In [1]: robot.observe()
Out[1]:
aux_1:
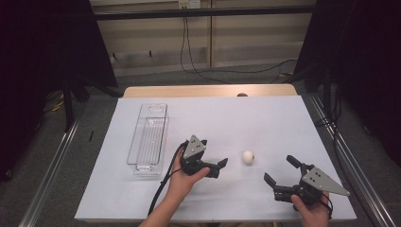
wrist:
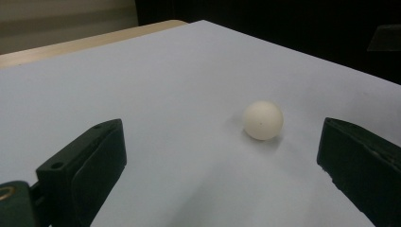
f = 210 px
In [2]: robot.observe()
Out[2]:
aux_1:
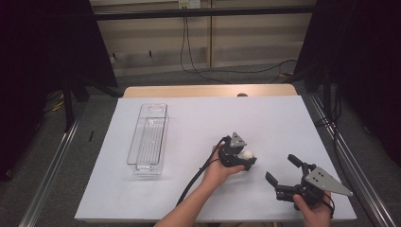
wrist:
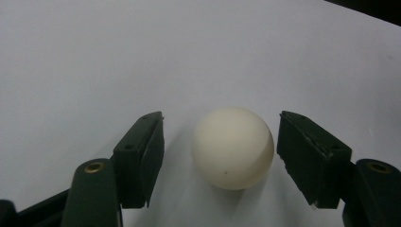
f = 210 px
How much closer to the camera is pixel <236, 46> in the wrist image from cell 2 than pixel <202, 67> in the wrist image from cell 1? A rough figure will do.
0.14 metres
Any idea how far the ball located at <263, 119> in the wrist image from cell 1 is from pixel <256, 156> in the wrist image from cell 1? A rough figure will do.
0.04 metres
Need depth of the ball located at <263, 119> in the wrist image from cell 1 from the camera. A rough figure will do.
0.19 metres
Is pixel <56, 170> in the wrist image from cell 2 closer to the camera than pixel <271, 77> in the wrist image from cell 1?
yes
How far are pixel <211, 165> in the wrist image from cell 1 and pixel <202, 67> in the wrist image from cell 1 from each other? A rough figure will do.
0.19 metres
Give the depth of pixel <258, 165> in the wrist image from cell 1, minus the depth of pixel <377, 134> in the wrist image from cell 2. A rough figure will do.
0.04 metres
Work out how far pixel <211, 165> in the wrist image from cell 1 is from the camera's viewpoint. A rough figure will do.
0.19 metres
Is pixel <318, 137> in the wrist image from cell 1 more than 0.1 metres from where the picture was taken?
yes
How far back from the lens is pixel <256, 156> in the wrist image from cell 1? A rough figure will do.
0.20 metres
